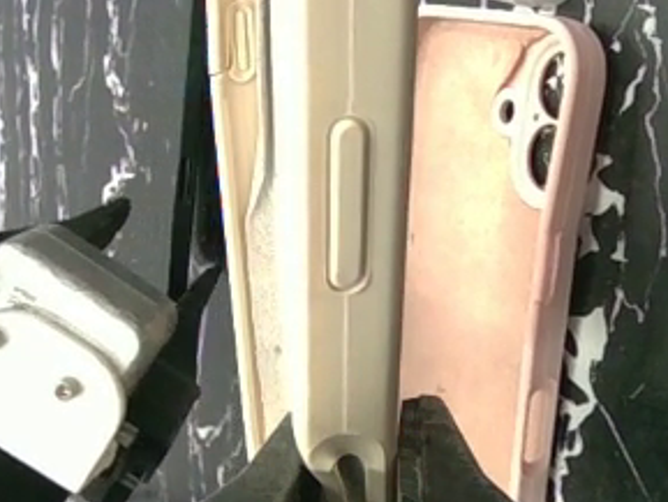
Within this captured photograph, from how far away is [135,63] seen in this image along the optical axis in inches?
19.67

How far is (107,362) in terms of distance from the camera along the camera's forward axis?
0.231 metres

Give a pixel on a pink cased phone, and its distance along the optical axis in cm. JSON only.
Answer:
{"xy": [491, 241], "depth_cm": 26.3}

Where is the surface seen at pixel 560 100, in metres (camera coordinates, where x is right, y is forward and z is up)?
(0.056, 0.244, 0.037)

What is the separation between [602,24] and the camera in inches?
9.05

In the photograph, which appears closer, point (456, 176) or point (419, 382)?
point (456, 176)

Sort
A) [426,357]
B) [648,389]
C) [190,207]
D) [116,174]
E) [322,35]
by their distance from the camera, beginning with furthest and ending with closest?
[116,174], [190,207], [426,357], [648,389], [322,35]

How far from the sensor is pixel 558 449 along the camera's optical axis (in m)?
0.251

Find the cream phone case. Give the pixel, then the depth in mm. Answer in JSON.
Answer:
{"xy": [306, 79], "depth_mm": 86}

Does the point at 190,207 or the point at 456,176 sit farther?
the point at 190,207

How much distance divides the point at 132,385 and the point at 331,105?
163mm

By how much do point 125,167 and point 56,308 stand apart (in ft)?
0.992

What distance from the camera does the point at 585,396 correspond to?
241 mm

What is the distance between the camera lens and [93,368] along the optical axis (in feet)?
0.754

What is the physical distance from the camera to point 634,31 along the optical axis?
0.221 metres

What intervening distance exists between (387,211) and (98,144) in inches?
19.25

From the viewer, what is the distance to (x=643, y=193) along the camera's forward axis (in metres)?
0.221

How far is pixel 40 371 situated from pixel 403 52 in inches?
6.56

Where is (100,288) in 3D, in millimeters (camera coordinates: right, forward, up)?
(-53, 234, -9)
